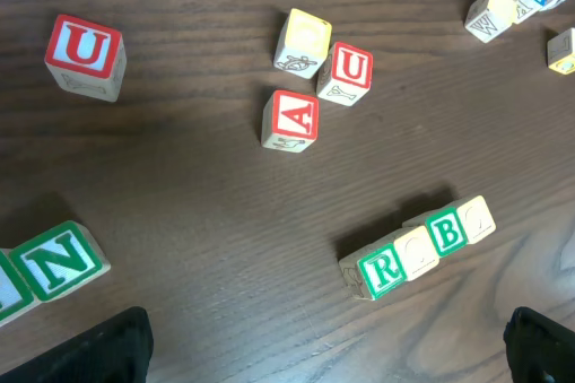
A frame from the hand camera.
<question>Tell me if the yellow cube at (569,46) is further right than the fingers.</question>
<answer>Yes</answer>
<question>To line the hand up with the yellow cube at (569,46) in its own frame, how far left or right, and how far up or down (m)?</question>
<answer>Right 0.247 m; up 0.049 m</answer>
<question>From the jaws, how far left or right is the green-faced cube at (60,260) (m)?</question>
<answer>Left 0.126 m</answer>
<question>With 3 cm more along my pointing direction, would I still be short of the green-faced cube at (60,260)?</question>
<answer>Yes</answer>
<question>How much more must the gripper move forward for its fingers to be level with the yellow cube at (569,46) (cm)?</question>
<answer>Roughly 32.8 cm</answer>
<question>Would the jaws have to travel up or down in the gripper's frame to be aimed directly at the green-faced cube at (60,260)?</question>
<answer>Down</answer>
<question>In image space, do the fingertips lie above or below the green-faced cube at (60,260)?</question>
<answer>Below</answer>
